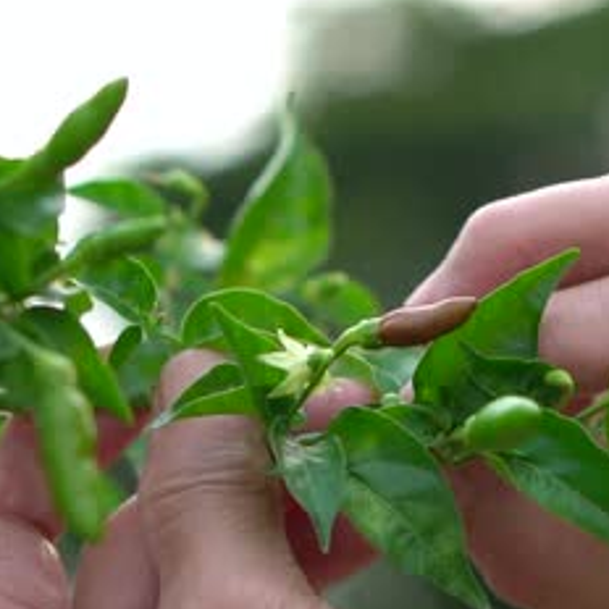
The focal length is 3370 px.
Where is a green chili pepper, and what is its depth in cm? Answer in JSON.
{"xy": [66, 442], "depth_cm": 60.6}
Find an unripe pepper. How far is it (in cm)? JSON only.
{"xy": [74, 135], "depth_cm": 63.7}
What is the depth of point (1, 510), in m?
0.79
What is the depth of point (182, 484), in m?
0.75
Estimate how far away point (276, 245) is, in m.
0.91
